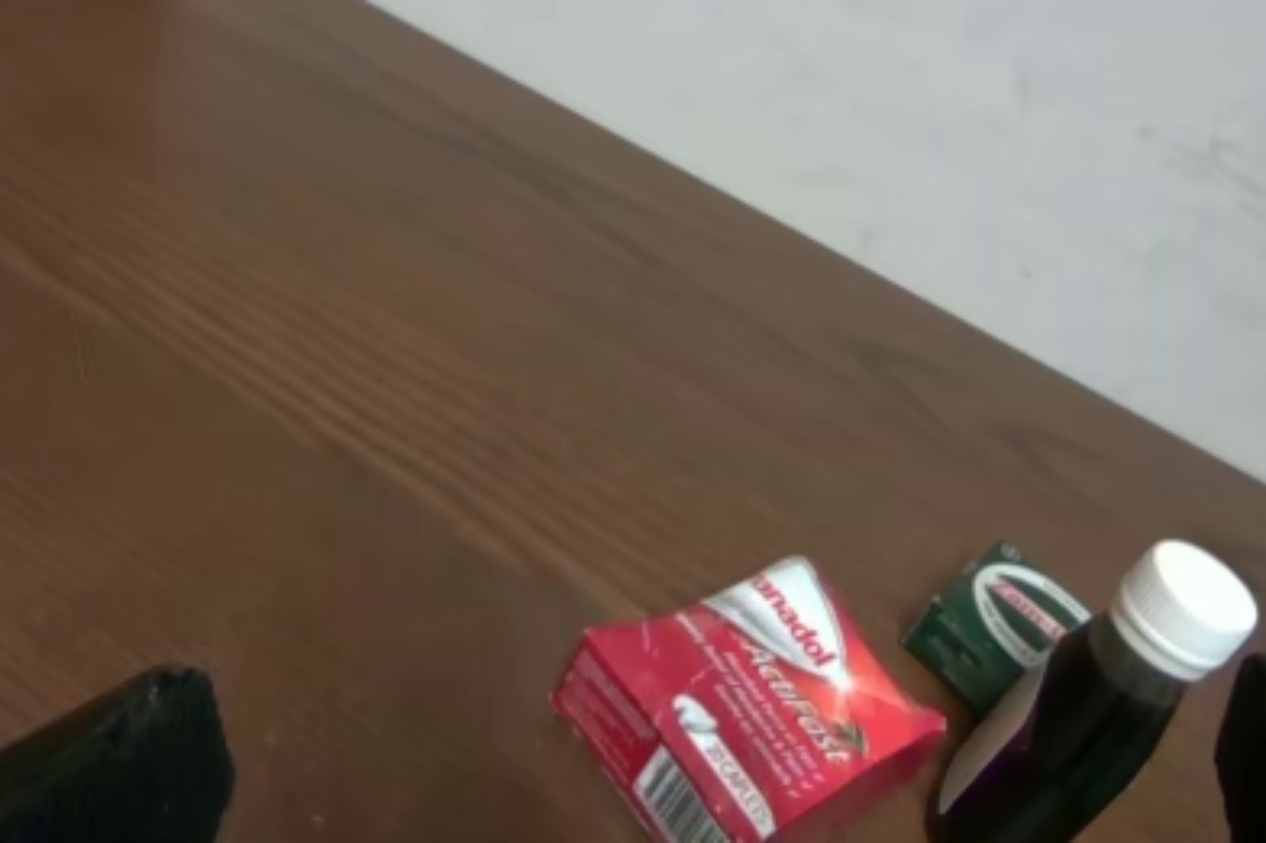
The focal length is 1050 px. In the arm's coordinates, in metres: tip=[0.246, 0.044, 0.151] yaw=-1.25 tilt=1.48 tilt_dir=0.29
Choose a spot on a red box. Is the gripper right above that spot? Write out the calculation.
Red box: at (757, 712)
Going straight down, the gripper lands: below the picture
Offset right in the picture ≈ 0.072 m
Offset up in the picture ≈ 0.118 m
Picture right, in the arm's axes = (cos(yaw), sin(yaw)) = (cos(-1.25), sin(-1.25)) = (0.315, -0.949)
Picture up, in the arm's axes = (-sin(yaw), cos(yaw)) = (0.949, 0.315)
Move = offset right · picture right + offset up · picture up = 0.072 · (0.315, -0.949) + 0.118 · (0.949, 0.315) = (0.135, -0.031) m
Target = tip + move = (0.246, 0.044) + (0.135, -0.031) = (0.381, 0.013) m
Length of the move = √(0.135² + (-0.031)²) = 0.139 m
Lined up (within 0.02 m)? 0.139 ≥ 0.02, so no
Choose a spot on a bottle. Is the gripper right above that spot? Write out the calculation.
Bottle: at (1077, 744)
Going straight down, the gripper lands: below the picture
Offset right in the picture ≈ 0.150 m
Offset up in the picture ≈ 0.113 m
Picture right, in the arm's axes = (cos(yaw), sin(yaw)) = (cos(-1.25), sin(-1.25)) = (0.315, -0.949)
Picture up, in the arm's axes = (-sin(yaw), cos(yaw)) = (0.949, 0.315)
Move = offset right · picture right + offset up · picture up = 0.150 · (0.315, -0.949) + 0.113 · (0.949, 0.315) = (0.154, -0.107) m
Target = tip + move = (0.246, 0.044) + (0.154, -0.107) = (0.400, -0.063) m
Length of the move = √(0.154² + (-0.107)²) = 0.188 m
Lined up (within 0.02 m)? 0.188 ≥ 0.02, so no
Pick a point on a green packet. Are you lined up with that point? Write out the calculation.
Green packet: at (999, 615)
Going straight down, the gripper lands: below the picture
Offset right in the picture ≈ 0.170 m
Offset up in the picture ≈ 0.195 m
Picture right, in the arm's axes = (cos(yaw), sin(yaw)) = (cos(-1.25), sin(-1.25)) = (0.315, -0.949)
Picture up, in the arm's axes = (-sin(yaw), cos(yaw)) = (0.949, 0.315)
Move = offset right · picture right + offset up · picture up = 0.170 · (0.315, -0.949) + 0.195 · (0.949, 0.315) = (0.239, -0.100) m
Target = tip + move = (0.246, 0.044) + (0.239, -0.100) = (0.485, -0.056) m
Length of the move = √(0.239² + (-0.100)²) = 0.259 m
Lined up (within 0.02 m)? 0.259 ≥ 0.02, so no
